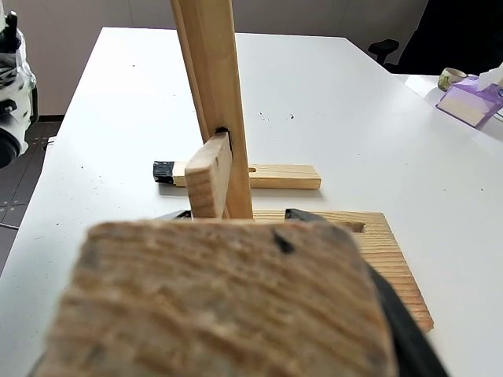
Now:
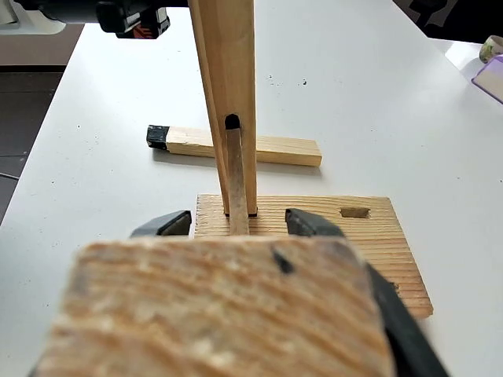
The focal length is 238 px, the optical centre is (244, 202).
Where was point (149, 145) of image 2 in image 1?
[156, 180]
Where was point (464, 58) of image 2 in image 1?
[425, 88]
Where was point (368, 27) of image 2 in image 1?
[339, 68]
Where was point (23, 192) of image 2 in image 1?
[26, 235]
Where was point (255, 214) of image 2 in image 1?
hidden
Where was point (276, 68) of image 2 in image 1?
[264, 106]
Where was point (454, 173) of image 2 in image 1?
[440, 186]
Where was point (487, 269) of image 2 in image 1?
[490, 270]
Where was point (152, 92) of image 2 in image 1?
[153, 132]
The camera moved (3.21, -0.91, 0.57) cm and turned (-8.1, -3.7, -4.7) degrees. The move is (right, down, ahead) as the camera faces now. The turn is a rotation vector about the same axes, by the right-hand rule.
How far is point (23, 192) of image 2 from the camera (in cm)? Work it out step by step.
Match in image 1: (26, 235)
Lens distortion: small
Without the rotation = (26, 235) rotated by (8.1, 3.7, 4.7) degrees = (53, 184)
Shift in x = 53 - 23 = 30 px
Pixels from centre = 53 - 244 = -191 px
Depth = (focal length × move right - pixels from centre × move ahead) / shift = (238 × 3.21 - (-191) × 0.57) / 30 = (763.98 - (-108.87)) / 30 = 872.85 / 30 = 29.1 cm
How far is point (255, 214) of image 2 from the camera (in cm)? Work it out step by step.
Match in image 1: hidden, so can't triangulate
Depth ≈ 22.6 cm
